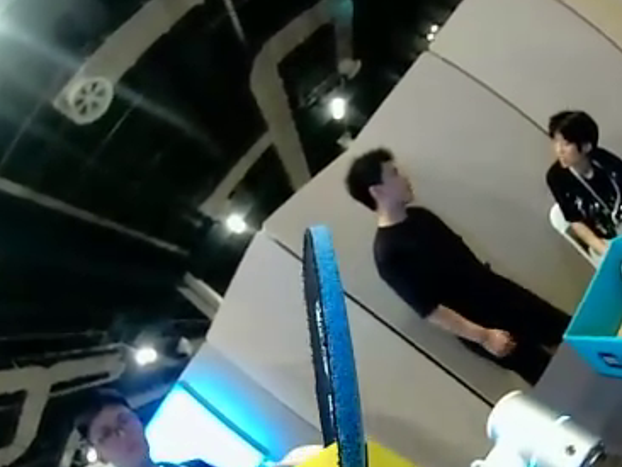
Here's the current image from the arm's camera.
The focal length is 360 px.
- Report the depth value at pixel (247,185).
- 5487 mm
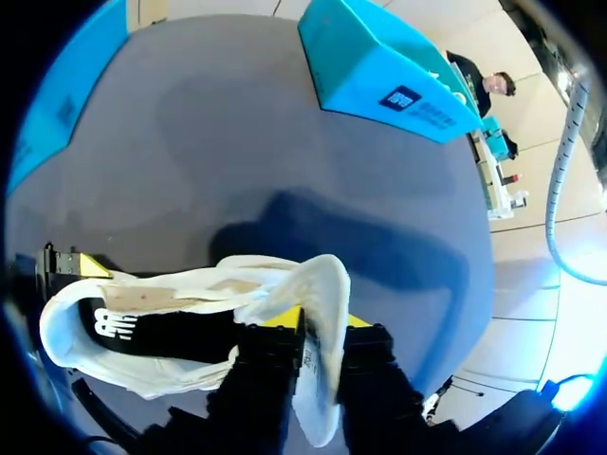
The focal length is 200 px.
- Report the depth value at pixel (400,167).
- 313 mm
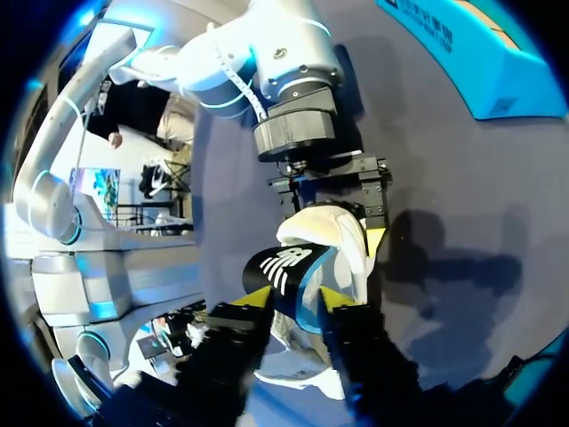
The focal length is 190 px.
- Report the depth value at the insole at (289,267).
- 131 mm
